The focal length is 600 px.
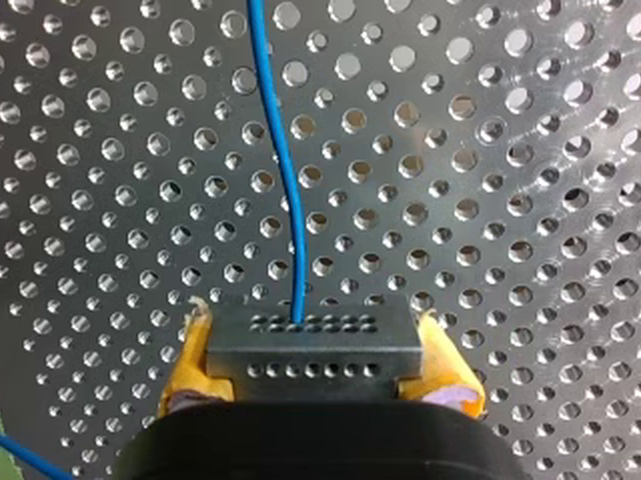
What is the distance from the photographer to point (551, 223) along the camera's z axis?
9.56 inches

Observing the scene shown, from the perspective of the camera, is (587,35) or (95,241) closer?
(587,35)

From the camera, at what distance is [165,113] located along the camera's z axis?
24.0 cm

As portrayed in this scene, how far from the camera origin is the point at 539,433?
28.2 cm

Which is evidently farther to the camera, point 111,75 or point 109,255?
point 109,255

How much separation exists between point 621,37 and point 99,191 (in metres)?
0.208

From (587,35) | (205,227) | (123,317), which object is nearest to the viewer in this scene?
(587,35)

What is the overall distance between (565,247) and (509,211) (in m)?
0.028

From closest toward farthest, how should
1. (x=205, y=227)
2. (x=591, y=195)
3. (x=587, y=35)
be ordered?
1. (x=587, y=35)
2. (x=591, y=195)
3. (x=205, y=227)

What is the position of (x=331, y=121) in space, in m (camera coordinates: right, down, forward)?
(0.004, -0.046, 0.234)

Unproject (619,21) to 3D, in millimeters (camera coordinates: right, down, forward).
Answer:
(102, -75, 211)

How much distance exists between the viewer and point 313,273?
260mm

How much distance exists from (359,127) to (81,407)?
20.1cm

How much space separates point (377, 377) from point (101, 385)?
223mm

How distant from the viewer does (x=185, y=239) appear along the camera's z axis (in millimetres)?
263

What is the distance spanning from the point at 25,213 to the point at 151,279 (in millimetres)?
62

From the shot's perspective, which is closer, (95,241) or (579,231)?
(579,231)

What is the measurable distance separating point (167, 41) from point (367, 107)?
0.262 feet

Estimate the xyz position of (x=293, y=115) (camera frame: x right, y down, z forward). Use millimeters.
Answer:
(-11, -48, 235)

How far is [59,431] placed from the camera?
312 mm

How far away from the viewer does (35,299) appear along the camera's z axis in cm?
28.1

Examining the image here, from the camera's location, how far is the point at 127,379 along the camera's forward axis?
0.294m

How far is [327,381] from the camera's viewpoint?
115 mm
